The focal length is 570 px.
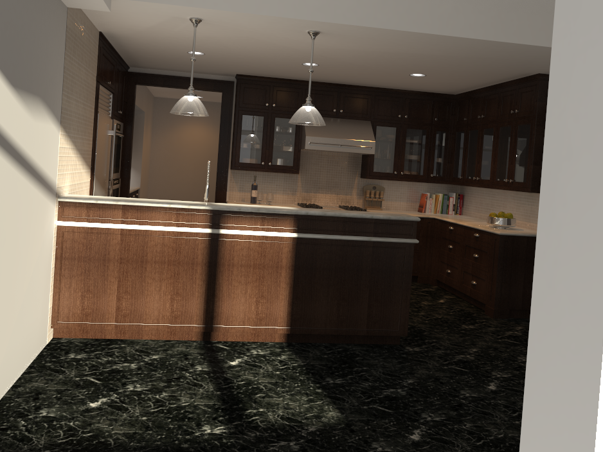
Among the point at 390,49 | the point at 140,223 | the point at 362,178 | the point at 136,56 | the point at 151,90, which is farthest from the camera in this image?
the point at 151,90

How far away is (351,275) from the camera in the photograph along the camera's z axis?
4.70 m

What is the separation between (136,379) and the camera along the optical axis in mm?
3748

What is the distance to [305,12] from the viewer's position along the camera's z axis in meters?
4.30

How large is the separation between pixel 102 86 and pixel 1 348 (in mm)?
3265

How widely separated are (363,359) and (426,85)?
402 cm

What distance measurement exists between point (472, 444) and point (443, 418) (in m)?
0.32

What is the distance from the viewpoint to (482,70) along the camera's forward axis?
19.5 feet

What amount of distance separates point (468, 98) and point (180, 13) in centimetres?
441

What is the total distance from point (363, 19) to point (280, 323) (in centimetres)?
252

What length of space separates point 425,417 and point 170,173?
8.46 metres

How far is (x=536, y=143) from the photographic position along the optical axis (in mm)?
5954

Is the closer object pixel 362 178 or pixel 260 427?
pixel 260 427

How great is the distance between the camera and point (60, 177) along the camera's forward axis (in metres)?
4.21

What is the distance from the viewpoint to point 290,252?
4.59 metres

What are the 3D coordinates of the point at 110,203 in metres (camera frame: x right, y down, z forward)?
(-1.45, -0.17, 4.28)

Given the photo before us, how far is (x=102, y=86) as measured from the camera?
5698 mm

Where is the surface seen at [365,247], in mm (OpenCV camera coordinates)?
(523, 173, 4691)

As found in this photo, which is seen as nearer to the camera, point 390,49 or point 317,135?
point 390,49

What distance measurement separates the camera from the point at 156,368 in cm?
396

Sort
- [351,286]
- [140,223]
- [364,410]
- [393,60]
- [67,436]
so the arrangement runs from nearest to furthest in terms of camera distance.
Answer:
[67,436] < [364,410] < [140,223] < [351,286] < [393,60]

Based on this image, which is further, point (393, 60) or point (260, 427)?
point (393, 60)

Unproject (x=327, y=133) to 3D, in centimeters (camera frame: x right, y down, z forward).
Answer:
(34, -121, 733)
